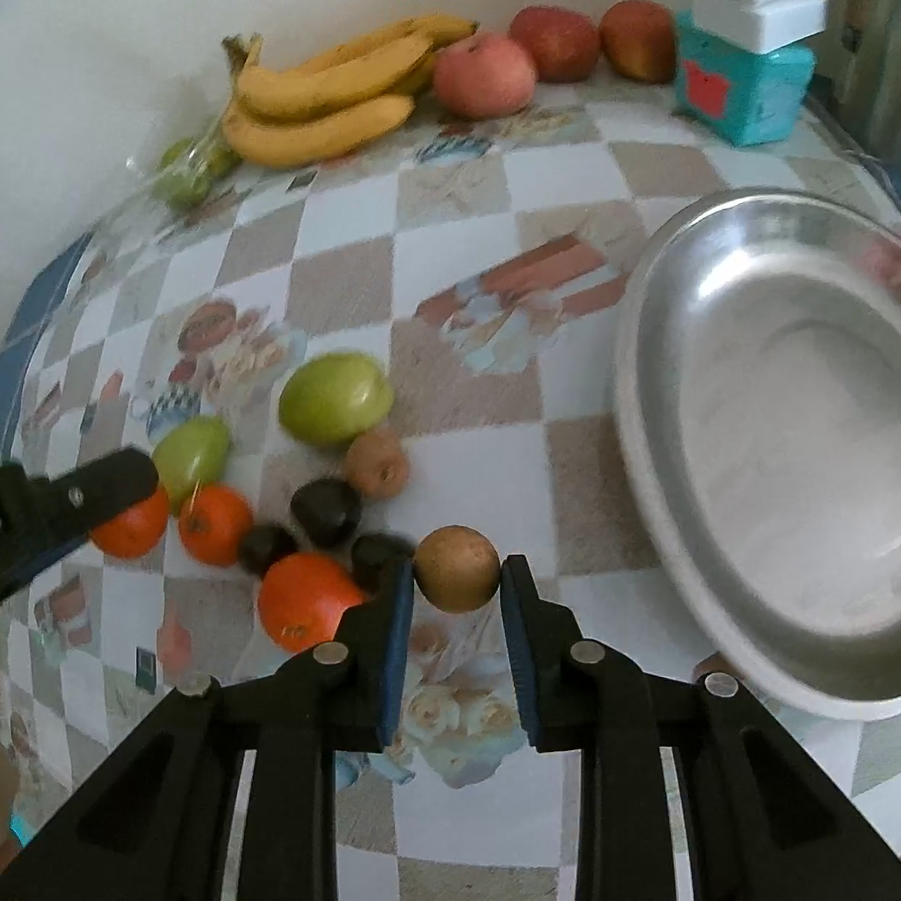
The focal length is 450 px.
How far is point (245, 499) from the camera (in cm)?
19.7
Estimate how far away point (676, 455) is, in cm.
15.4
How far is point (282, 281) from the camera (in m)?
0.235
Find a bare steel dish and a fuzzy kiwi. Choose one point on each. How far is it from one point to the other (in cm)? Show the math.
Bare steel dish: at (644, 420), depth ≈ 13.5 cm
Fuzzy kiwi: at (379, 464), depth ≈ 16.2 cm
Offset across the image ≈ 9.0 cm
Depth offset = 16.2 − 13.5 = 2.7 cm
Straight-line distance = √(offset across the image² + depth offset²) = √(9.0² + 2.7²) = 9.4 cm
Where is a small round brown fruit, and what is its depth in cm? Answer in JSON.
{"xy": [458, 569], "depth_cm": 11.7}
